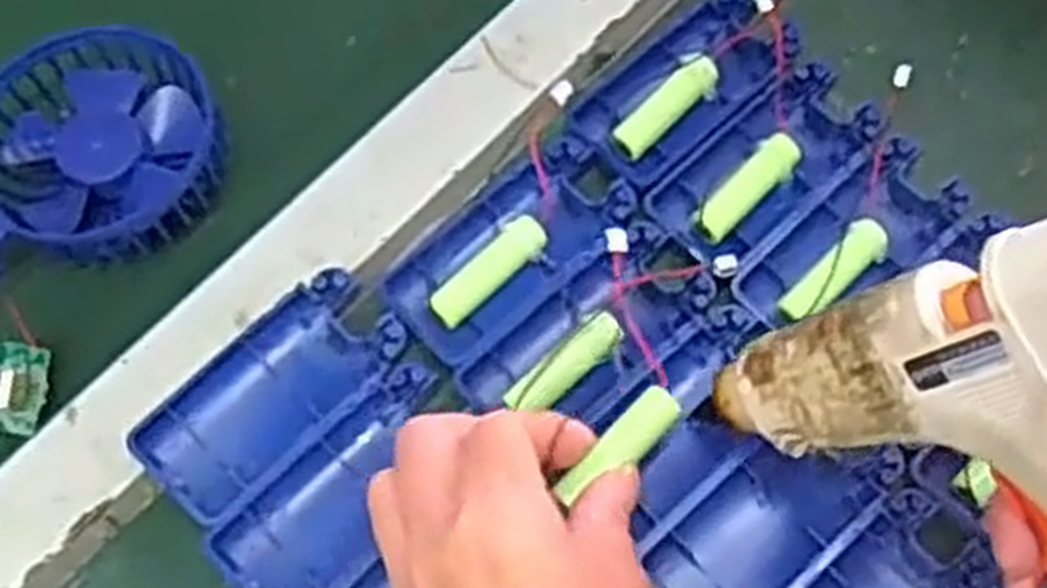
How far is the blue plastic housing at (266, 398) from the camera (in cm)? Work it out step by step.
Endpoints: (178, 504), (388, 318)
Actual span ≈ 9.8 cm
Span in pixels = sqrt((388 - 178)^2 + (504 - 318)^2) = 281 px
Focal length ≈ 1270 px
Distance from the camera = focal length * actual span / span in pixels = 1270 * 9.8 / 281 = 44.3 cm
